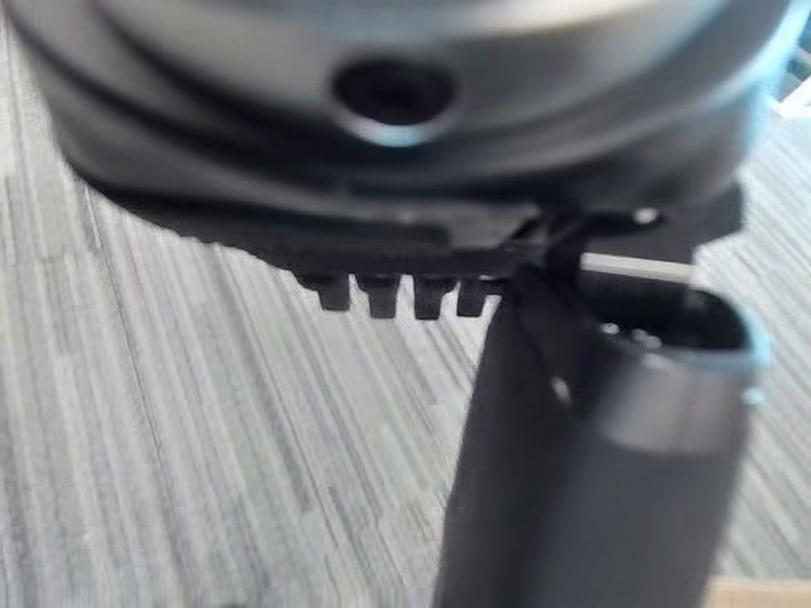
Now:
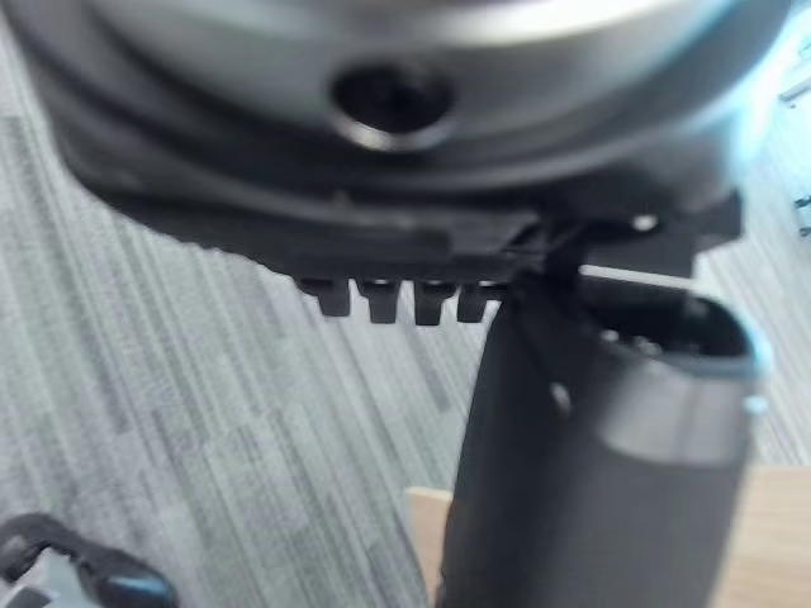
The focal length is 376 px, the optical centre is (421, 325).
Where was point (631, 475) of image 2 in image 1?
moved
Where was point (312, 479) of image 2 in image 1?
hidden
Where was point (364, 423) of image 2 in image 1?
hidden
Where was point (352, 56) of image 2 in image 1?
moved
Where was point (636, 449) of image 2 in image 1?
moved
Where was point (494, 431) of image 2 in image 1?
on the gripper
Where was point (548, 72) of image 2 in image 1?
moved
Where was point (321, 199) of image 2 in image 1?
on the gripper
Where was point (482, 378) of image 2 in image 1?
on the gripper
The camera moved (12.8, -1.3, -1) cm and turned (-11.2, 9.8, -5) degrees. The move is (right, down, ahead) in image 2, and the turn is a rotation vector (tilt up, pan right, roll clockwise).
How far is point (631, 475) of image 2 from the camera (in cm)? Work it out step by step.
In image 1: it moved, so can't triangulate
Depth ≈ 4.4 cm
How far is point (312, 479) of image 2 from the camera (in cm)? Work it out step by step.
In image 1: hidden, so can't triangulate
Depth ≈ 56.5 cm
